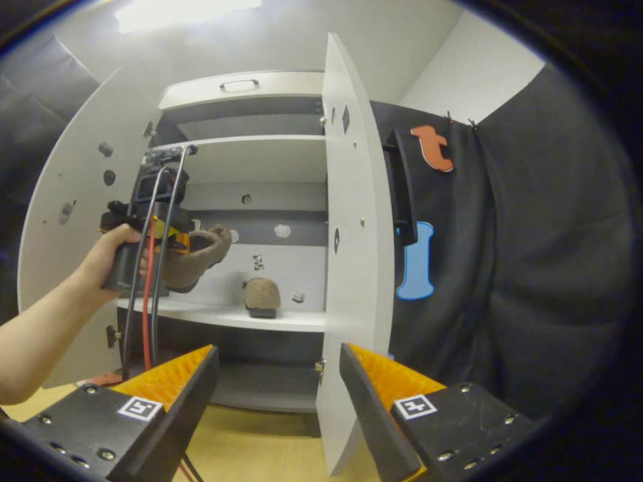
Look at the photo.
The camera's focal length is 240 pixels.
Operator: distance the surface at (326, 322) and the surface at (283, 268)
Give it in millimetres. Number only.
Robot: 329
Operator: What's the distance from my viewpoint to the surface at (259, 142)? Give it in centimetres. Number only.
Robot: 51.8
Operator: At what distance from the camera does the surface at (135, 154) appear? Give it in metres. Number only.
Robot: 0.411
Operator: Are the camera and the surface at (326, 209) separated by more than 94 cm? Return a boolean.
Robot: false
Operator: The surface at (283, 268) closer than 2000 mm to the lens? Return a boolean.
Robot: true
